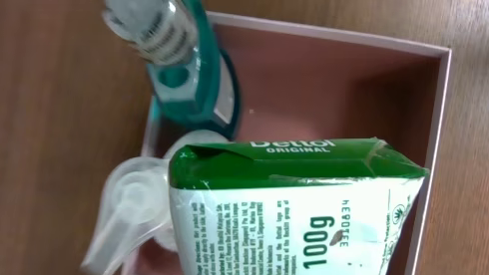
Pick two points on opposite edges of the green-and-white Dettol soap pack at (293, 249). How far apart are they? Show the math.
Actual size ≈ 4.4 cm
Opposite edges: (180, 253), (393, 247)
Size in the image = sqrt((393 - 180)^2 + (253 - 247)^2) = 213 px
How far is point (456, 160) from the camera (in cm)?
29.4
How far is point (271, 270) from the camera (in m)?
0.065
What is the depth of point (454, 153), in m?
0.294
